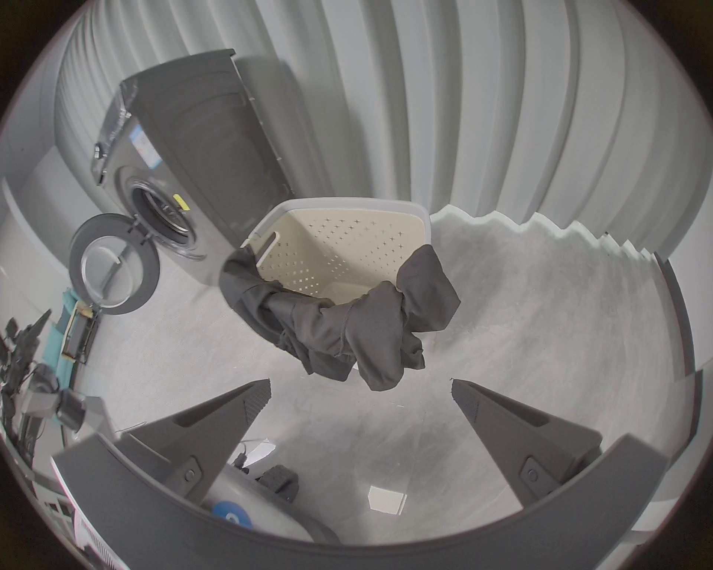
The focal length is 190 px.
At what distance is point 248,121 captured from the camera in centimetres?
46.0

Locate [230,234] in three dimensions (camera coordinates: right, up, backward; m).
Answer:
(-0.369, 0.145, -0.491)

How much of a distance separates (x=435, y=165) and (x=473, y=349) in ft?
2.06

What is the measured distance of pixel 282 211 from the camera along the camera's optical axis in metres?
0.46

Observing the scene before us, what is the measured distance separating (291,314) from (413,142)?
2.320 ft

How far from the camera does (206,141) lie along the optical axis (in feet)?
1.15

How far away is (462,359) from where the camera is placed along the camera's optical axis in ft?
1.59

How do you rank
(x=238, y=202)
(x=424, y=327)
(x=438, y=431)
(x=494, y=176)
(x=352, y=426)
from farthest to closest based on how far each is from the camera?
(x=494, y=176), (x=238, y=202), (x=352, y=426), (x=438, y=431), (x=424, y=327)

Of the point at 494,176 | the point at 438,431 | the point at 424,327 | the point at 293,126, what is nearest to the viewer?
the point at 424,327

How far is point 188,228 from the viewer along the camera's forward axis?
46.9 centimetres

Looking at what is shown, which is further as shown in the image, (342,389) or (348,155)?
(348,155)

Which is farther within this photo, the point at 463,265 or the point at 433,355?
the point at 463,265

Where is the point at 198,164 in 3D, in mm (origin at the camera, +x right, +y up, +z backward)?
(-399, 302, -350)

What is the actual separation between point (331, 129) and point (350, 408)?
3.061ft

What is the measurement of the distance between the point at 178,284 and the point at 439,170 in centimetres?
160.8

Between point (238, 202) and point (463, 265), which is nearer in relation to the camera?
point (238, 202)

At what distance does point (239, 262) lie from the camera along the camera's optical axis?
0.37 metres

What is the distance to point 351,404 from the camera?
484 mm

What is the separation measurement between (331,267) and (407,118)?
1.943 ft

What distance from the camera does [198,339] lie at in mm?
723

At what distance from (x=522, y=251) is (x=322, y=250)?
0.77m

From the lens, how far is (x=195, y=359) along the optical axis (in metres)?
0.67

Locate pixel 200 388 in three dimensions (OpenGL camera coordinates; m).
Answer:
(-0.637, -0.423, -0.589)
